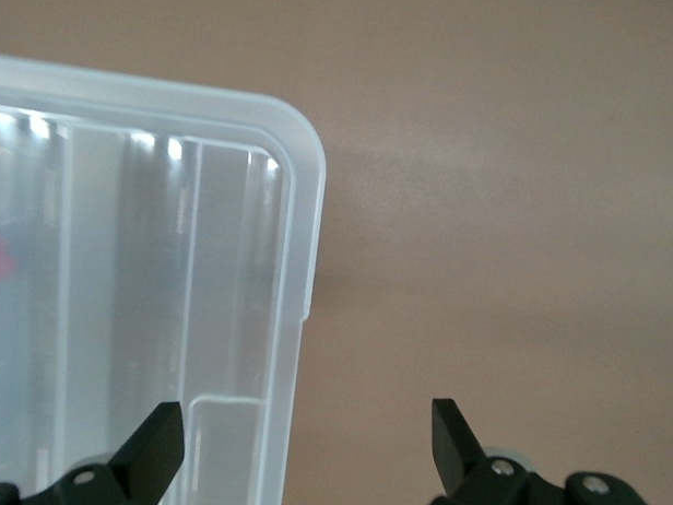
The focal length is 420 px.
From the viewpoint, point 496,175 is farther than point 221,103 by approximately 7.2 in.
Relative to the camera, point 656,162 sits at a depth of 15.5 in.
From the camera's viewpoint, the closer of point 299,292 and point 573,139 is point 299,292.
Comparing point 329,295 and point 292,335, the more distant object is point 329,295.
